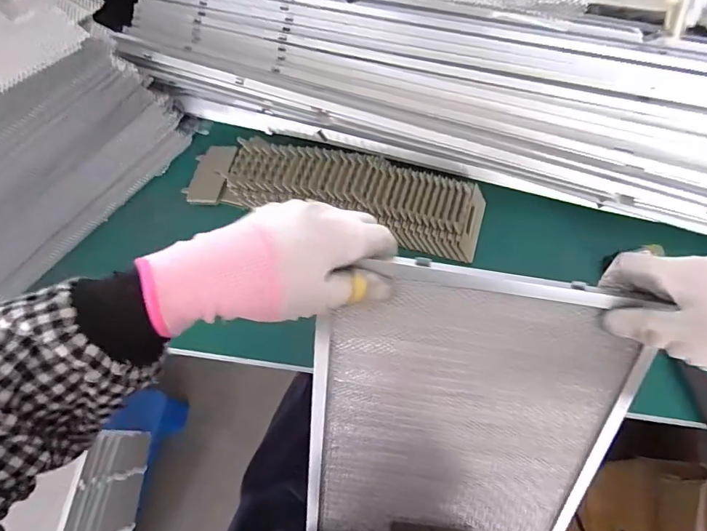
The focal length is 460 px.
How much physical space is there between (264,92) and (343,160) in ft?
0.38

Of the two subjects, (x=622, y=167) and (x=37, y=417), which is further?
(x=622, y=167)

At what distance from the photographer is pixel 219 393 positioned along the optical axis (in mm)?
1263

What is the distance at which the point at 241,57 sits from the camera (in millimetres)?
568

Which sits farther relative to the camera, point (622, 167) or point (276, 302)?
point (622, 167)

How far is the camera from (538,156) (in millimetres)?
529

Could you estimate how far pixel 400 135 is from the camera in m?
0.56

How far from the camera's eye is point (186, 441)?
1252 millimetres

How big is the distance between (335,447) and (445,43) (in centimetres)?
46.7

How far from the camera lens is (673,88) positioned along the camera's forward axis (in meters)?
0.48

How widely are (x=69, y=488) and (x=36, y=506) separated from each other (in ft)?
0.17

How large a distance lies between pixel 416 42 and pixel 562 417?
443 millimetres

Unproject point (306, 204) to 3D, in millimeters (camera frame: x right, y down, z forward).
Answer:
(-29, -38, 302)

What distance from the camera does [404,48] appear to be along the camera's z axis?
56.1cm

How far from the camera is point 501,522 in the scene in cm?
46.2

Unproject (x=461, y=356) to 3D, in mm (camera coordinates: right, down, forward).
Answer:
(88, 73, 364)

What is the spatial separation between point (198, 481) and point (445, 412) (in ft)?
3.52

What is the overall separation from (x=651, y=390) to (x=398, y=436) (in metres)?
0.28

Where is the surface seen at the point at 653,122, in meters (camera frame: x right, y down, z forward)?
(0.327, -0.154, 0.488)

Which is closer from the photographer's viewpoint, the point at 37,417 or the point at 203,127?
the point at 37,417

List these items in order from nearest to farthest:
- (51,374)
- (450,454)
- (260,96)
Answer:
(51,374), (450,454), (260,96)

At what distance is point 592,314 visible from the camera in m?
0.33

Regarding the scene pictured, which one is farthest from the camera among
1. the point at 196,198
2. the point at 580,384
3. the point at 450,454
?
the point at 196,198
